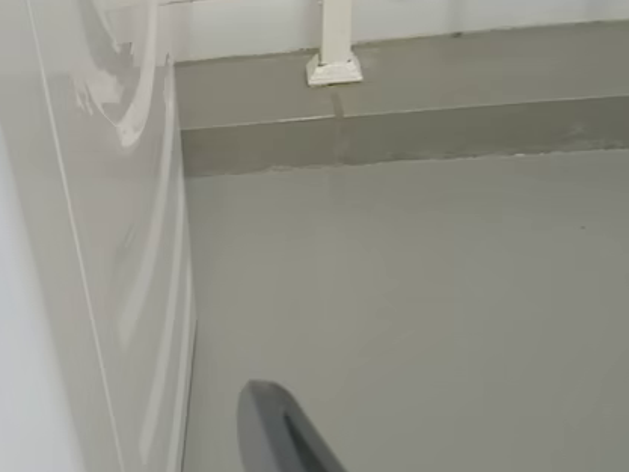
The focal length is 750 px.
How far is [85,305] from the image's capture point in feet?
0.962

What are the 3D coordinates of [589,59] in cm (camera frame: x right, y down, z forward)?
(33.6, -22.4, 111.1)

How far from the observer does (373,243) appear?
0.899m

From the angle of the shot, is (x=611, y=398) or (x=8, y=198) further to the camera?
(x=611, y=398)

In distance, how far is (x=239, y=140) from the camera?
0.988 metres

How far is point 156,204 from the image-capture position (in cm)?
49.9

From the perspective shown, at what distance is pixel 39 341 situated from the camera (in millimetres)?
251

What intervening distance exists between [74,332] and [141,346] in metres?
0.142

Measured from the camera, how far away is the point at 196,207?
3.127 ft

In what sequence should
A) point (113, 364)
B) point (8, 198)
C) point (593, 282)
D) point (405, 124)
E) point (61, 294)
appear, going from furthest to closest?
point (405, 124)
point (593, 282)
point (113, 364)
point (61, 294)
point (8, 198)

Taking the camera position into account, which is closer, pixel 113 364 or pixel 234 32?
pixel 113 364

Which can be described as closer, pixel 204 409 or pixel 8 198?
pixel 8 198

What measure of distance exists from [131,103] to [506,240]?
1.936ft

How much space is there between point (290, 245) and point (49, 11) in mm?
650

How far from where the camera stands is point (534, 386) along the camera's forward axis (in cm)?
73.3

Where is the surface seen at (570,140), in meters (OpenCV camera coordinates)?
(0.304, -0.116, 1.070)

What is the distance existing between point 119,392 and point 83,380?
0.062m

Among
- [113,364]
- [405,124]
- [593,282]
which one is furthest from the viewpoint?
[405,124]

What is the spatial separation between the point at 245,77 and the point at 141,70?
64.6 cm

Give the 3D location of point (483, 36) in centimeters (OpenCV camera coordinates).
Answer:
(22.4, -27.8, 117.9)

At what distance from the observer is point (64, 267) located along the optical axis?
265 millimetres

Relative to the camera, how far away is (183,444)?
0.640m

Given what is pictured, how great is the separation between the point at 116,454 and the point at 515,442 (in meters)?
0.421
